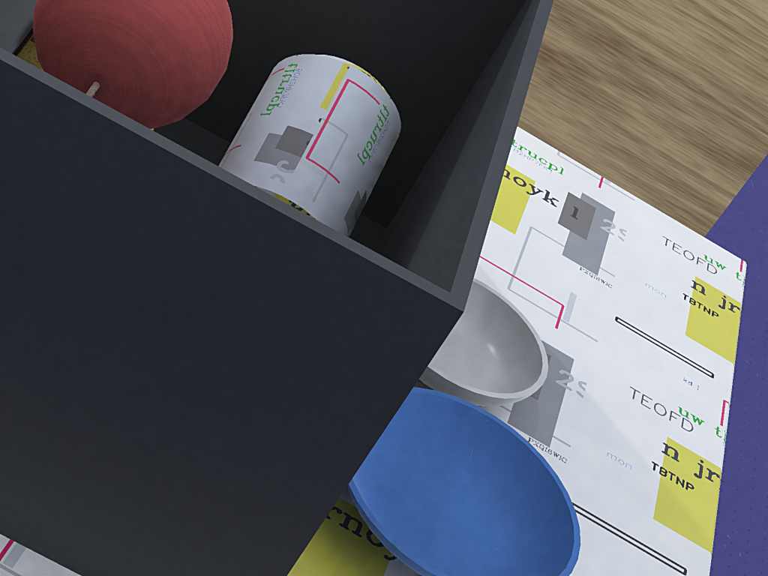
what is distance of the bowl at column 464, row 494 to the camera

0.678 metres

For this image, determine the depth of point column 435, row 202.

0.646 metres

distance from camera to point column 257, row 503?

0.523 metres

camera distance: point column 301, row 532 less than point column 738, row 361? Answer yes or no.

yes

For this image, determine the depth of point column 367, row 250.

0.470 metres

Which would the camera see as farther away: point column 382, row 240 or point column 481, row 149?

point column 382, row 240

